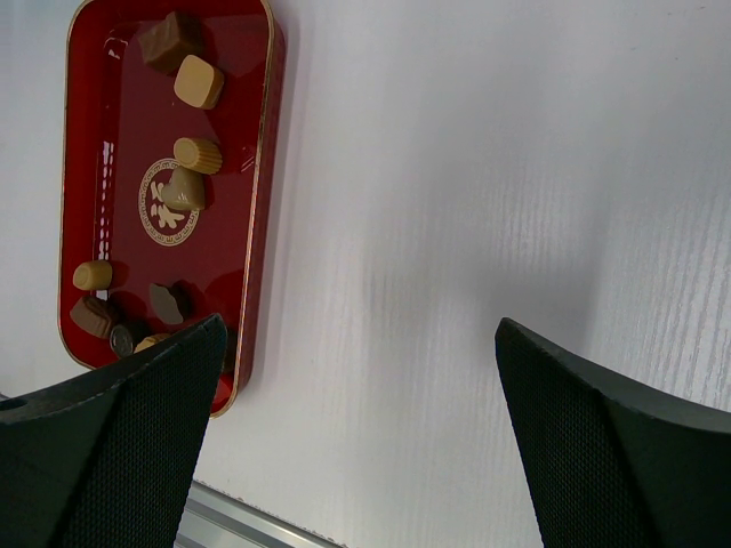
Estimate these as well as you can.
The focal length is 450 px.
- How far would I have to move to get from the surface at <540, 348> to the surface at <498, 23> in a straight line in inches? Answer in a sentence.
- As the crow flies, the surface at <540, 348> to the surface at <498, 23> is 5.9 in.
- If you measured from the camera, how much farther would the surface at <143, 203> be than the surface at <623, 231> in inches? Answer in a sentence.
- The distance from the camera to the surface at <143, 203> exceeds that to the surface at <623, 231> by 4.6 in.
- in the picture how much farther away the surface at <292, 515> is than the surface at <540, 348>
Report lengths in inches. Answer in a sentence.
- Subtracting the depth of the surface at <540, 348> from that of the surface at <292, 515> gives 5.8 in.
- Camera-to-surface at <498, 23> range in inches? Answer in a sentence.
- Seen from the camera, the surface at <498, 23> lies at a depth of 7.5 in.
